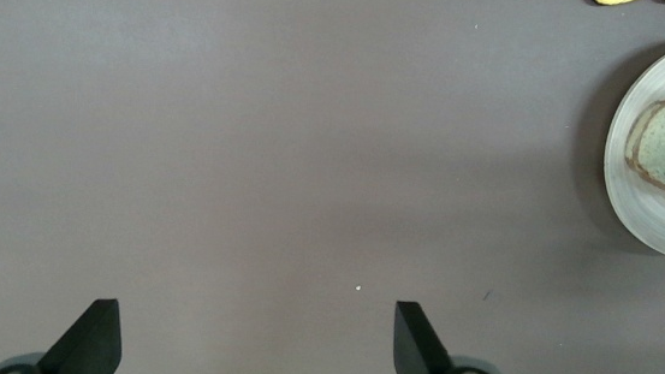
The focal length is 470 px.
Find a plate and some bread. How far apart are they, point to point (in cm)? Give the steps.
Plate: at (639, 202), depth ≈ 62.4 cm
Bread: at (647, 138), depth ≈ 59.5 cm
Difference across the image ≈ 8.6 cm
Depth difference = 62.4 − 59.5 = 2.9 cm
Distance = √(difference across the image² + depth difference²) = √(8.6² + 2.9²) = 9.1 cm
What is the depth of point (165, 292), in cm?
66.9
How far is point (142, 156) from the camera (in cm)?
63.9
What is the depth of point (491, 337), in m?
0.679
